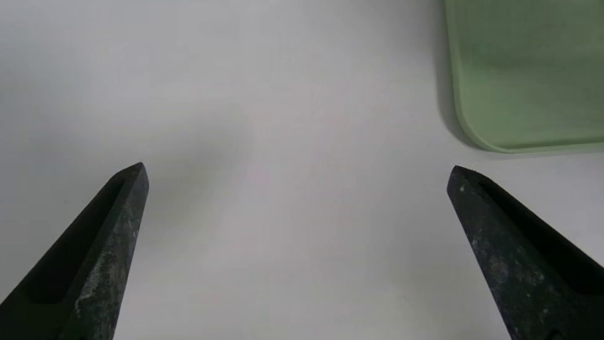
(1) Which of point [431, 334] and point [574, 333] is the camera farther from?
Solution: point [431, 334]
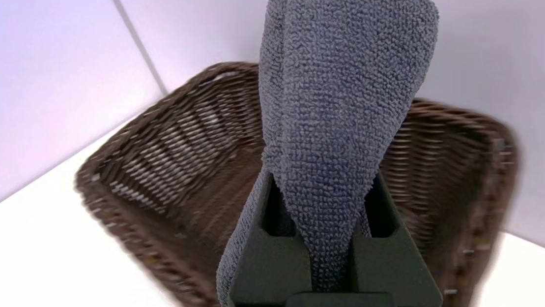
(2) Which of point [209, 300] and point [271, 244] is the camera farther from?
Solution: point [209, 300]
